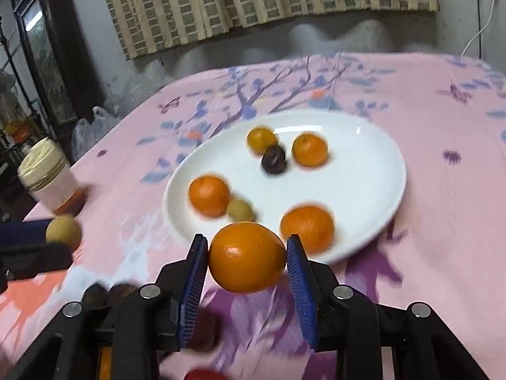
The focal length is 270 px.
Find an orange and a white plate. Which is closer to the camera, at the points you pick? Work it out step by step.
Orange: at (247, 257), depth ≈ 11.2 cm
White plate: at (368, 178), depth ≈ 25.9 cm
Depths: 11.2 < 25.9
Closer: orange
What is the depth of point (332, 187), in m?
0.27
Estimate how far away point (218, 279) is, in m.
0.12
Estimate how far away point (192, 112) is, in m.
0.53
